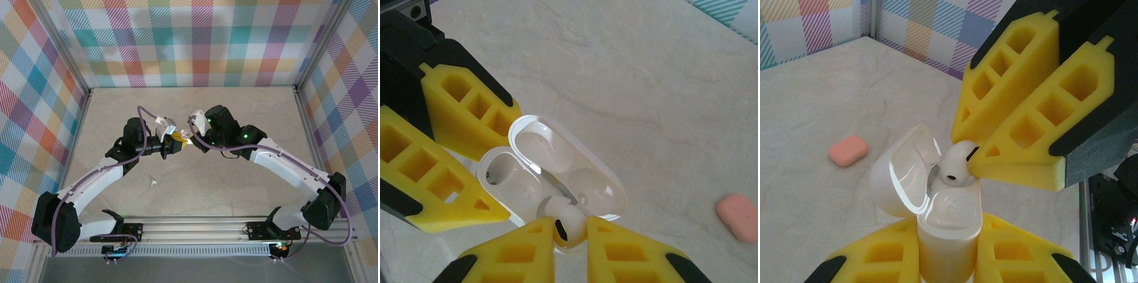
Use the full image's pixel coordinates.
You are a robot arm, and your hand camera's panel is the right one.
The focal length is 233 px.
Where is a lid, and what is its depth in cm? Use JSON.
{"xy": [905, 177], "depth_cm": 7.6}
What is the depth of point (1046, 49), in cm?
8.9
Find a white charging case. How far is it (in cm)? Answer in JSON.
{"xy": [949, 219], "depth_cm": 7.4}
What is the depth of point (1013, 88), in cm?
9.6
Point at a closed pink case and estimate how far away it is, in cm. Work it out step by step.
Pixel: (849, 150)
Opposite edges: (832, 161), (864, 141)
Apparent size = √((864 - 832)² + (161 - 141)²) = 38 px
Physical size ≈ 6.0 cm
Depth = focal length × physical size / apparent size = 233 × 6.0 / 38 = 36.8 cm
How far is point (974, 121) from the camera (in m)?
0.10
